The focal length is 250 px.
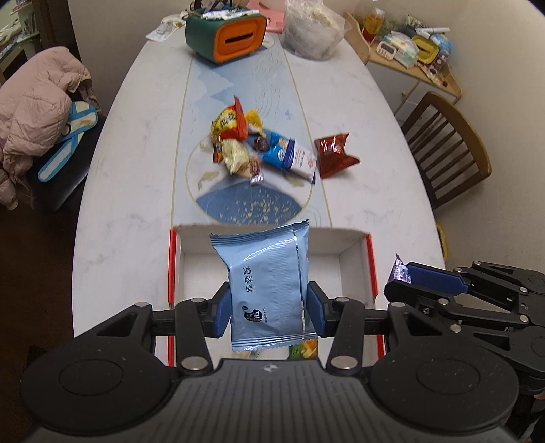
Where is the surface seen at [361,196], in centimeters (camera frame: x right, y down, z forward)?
(19.8, -6.6, 52.3)

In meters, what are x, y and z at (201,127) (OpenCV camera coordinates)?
(-0.148, -0.216, 0.509)

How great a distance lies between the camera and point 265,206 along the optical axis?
1.537 feet

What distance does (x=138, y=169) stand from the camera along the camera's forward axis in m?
0.444

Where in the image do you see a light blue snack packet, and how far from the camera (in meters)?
[269, 283], 0.147 meters

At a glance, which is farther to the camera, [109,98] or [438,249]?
[109,98]

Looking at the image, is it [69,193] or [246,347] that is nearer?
[246,347]

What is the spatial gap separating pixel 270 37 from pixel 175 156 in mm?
628

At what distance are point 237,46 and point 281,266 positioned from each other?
0.692 meters

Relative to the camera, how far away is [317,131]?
572 millimetres

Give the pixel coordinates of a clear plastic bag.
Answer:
(313,31)

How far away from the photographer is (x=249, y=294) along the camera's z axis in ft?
0.485

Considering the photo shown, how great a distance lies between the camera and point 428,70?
2.880 ft

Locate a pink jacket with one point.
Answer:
[37, 105]

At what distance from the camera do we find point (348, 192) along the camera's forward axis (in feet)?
1.706

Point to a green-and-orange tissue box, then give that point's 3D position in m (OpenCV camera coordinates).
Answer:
(228, 34), at (-0.108, -0.502, 0.519)

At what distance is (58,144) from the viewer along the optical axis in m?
0.714

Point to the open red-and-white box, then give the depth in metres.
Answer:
[351,243], 0.404 metres

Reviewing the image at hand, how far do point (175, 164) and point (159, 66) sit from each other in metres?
0.370

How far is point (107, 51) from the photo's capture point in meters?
0.823

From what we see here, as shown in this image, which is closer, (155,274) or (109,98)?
(155,274)

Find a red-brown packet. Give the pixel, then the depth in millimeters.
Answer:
(333,155), 489 millimeters

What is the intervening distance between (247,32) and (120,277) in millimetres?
674
